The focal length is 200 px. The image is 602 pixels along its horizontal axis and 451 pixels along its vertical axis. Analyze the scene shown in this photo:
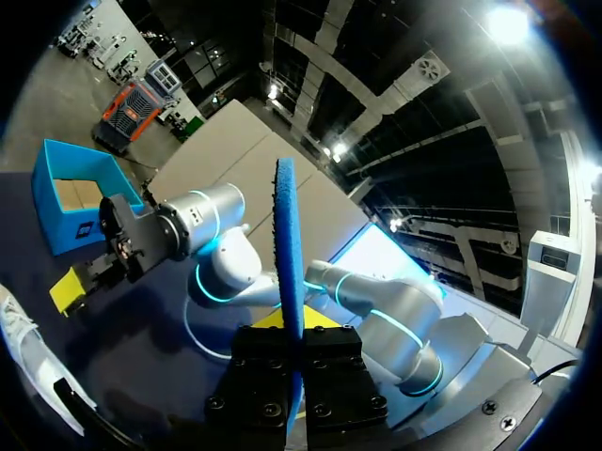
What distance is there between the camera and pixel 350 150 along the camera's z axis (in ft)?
24.545

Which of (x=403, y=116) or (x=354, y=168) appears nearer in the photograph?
(x=403, y=116)

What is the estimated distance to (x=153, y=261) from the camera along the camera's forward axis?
0.196m

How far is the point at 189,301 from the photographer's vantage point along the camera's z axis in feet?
2.029

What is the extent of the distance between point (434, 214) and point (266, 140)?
6.729m

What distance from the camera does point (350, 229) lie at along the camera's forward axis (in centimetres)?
212.8

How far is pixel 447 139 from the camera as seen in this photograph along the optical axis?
389.4 cm

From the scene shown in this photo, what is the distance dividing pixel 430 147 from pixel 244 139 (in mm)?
5318

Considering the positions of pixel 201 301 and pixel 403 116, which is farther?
pixel 403 116

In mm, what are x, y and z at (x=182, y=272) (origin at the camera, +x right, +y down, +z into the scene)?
(-483, 177, 713)

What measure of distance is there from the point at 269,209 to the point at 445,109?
507.3cm

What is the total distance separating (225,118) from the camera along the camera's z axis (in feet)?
7.119

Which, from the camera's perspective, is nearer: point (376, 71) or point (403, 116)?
point (376, 71)

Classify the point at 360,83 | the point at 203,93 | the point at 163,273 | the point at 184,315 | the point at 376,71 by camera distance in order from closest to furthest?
the point at 184,315
the point at 163,273
the point at 376,71
the point at 360,83
the point at 203,93

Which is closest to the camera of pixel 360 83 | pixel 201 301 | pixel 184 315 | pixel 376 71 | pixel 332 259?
pixel 201 301

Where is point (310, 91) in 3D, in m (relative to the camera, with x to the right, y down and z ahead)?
(0.431, -5.166, 6.092)

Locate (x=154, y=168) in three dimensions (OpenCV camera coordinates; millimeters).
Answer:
(-2921, -1248, 3103)

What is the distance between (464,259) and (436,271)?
1.877 meters

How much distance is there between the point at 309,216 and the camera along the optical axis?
2129mm

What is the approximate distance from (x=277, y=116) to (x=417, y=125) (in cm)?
615.9

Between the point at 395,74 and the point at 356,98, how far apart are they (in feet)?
5.225

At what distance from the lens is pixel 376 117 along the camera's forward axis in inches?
199.05

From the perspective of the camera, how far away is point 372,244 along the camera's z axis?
181.7 centimetres
